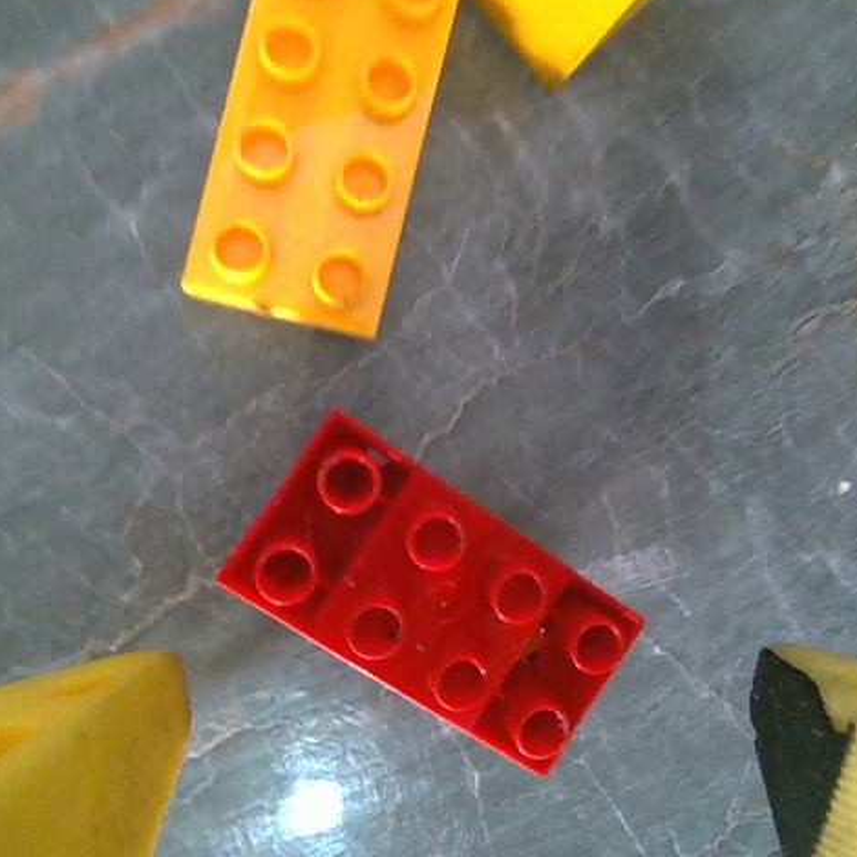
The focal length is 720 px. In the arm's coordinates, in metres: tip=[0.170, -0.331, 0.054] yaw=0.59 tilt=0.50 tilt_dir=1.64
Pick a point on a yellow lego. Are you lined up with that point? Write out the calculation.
Yellow lego: at (337, 72)
Spot straight below the gripper: (430, 640)
Gap right in the image ≈ -0.013 m
Gap up in the image ≈ 0.090 m
Image right, in the arm's axes = (cos(yaw), sin(yaw)) = (cos(0.59), sin(0.59)) = (0.831, 0.556)
Image up, in the arm's axes = (-sin(yaw), cos(yaw)) = (-0.556, 0.831)
Move = gap right × image right + gap up × image up = -0.013 × (0.831, 0.556) + 0.090 × (-0.556, 0.831) = (-0.061, 0.068) m
Goal = tip + move = (0.170, -0.331) + (-0.061, 0.068) = (0.109, -0.263) m
Length of the move = √((-0.061)² + 0.068²) = 0.091 m
Lined up (within 0.02 m)? 0.091 ≥ 0.02, so no
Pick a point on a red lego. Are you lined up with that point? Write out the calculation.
Red lego: at (370, 556)
Spot straight below the gripper: (430, 640)
Gap right in the image ≈ -0.010 m
Gap up in the image ≈ 0.014 m
Image right, in the arm's axes = (cos(yaw), sin(yaw)) = (cos(0.59), sin(0.59)) = (0.831, 0.556)
Image up, in the arm's axes = (-sin(yaw), cos(yaw)) = (-0.556, 0.831)
Move = gap right × image right + gap up × image up = -0.010 × (0.831, 0.556) + 0.014 × (-0.556, 0.831) = (-0.016, 0.006) m
Goal = tip + move = (0.170, -0.331) + (-0.016, 0.006) = (0.154, -0.325) m
Length of the move = √((-0.016)² + 0.006²) = 0.017 m
Lined up (within 0.02 m)? 0.017 < 0.02, so yes
